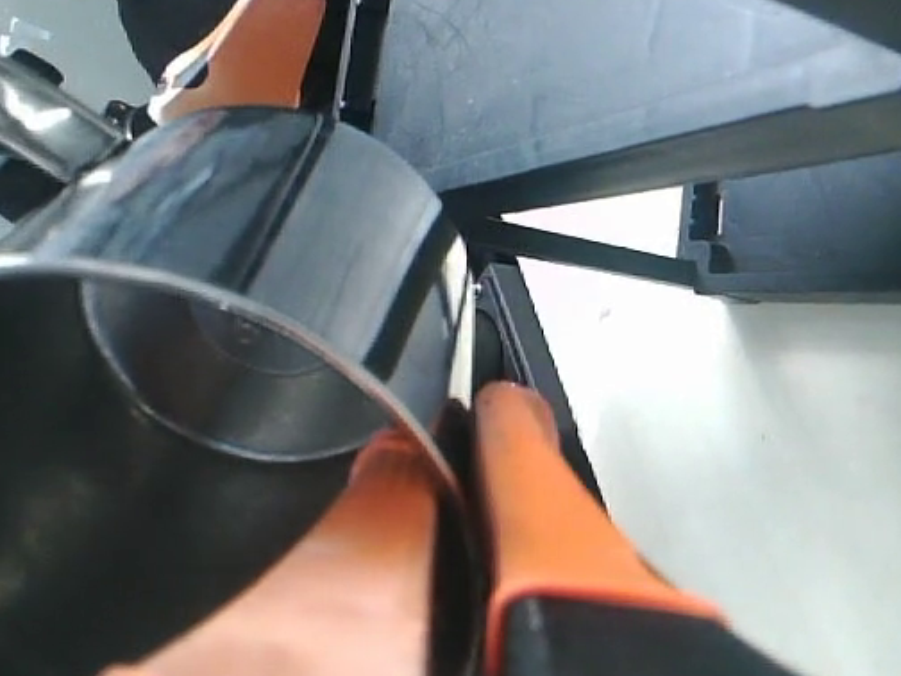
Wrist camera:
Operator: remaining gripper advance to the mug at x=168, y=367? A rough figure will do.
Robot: 39 millimeters
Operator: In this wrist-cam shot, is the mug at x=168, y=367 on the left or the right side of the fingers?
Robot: left
